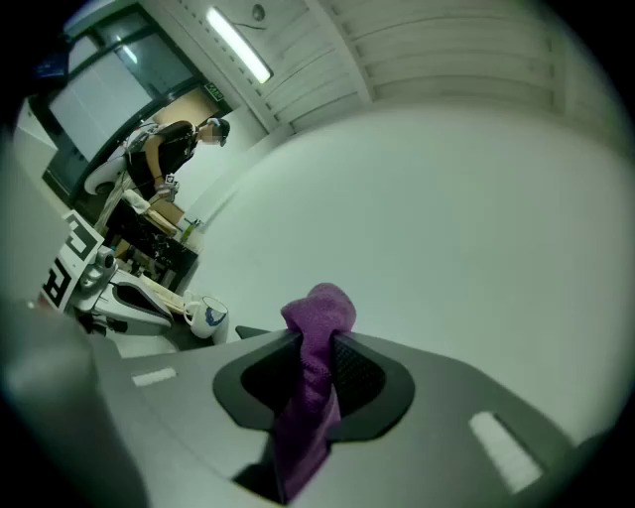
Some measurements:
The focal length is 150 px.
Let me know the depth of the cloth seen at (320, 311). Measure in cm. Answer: 9.9 centimeters.
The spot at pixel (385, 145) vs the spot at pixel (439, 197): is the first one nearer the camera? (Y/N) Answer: N.
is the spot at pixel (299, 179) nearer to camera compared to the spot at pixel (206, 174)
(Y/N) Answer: Y.
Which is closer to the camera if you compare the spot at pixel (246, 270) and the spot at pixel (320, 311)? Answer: The spot at pixel (320, 311).
